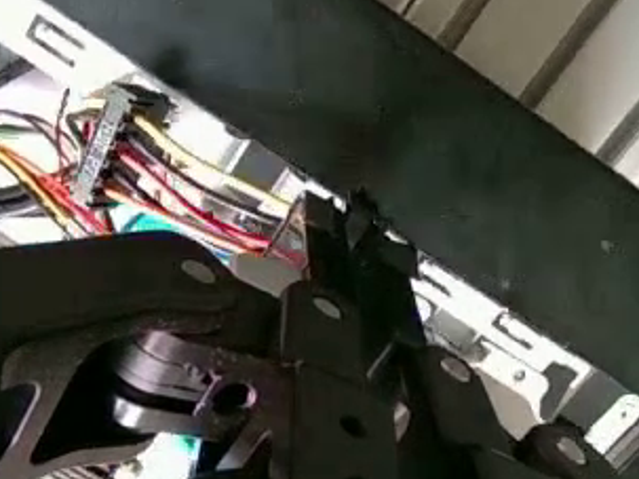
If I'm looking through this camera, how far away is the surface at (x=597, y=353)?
7.0 inches from the camera.

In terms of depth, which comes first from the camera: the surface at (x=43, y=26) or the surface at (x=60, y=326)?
the surface at (x=60, y=326)

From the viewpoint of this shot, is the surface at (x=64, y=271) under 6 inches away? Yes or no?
yes

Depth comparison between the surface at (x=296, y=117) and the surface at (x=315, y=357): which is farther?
It would be the surface at (x=296, y=117).

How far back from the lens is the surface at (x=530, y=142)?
Maybe 6.5 inches.

